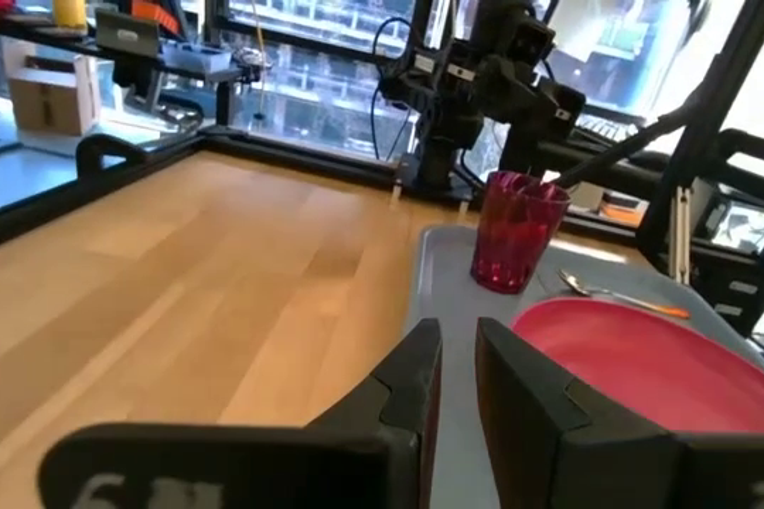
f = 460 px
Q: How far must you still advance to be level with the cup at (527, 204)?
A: roughly 34.1 cm
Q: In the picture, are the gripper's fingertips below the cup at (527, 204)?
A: yes
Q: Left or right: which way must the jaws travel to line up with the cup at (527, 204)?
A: right
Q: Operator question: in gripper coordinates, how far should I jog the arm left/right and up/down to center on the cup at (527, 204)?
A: right by 9.9 cm; down by 4.7 cm
